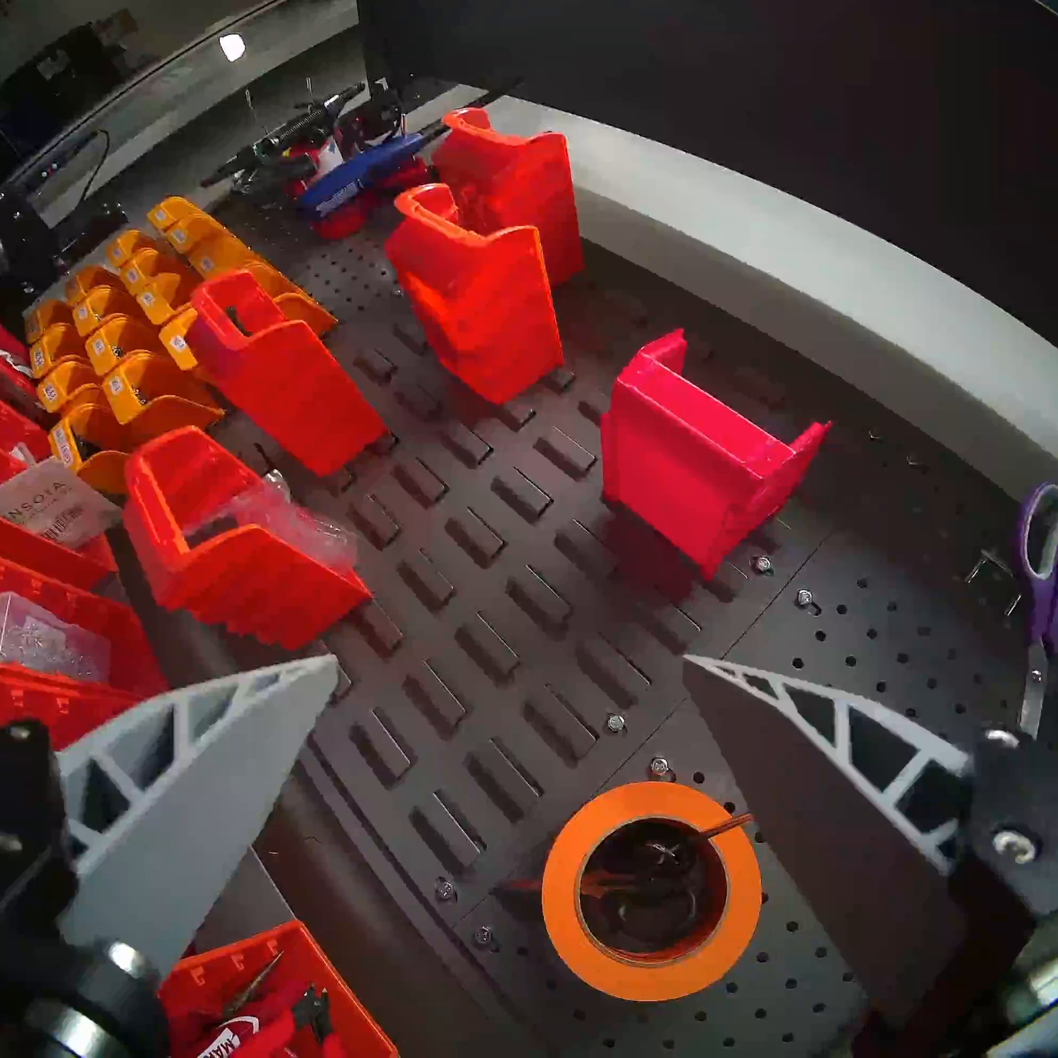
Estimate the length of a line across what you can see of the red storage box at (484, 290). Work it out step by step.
True span ≈ 17.3 cm
Edge pixels: (432, 184), (531, 384)
Span in the image = √((531 − 432)² + (384 − 184)²) = 223 px
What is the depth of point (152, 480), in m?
0.288
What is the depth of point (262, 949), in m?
0.248
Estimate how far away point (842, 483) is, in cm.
37.3
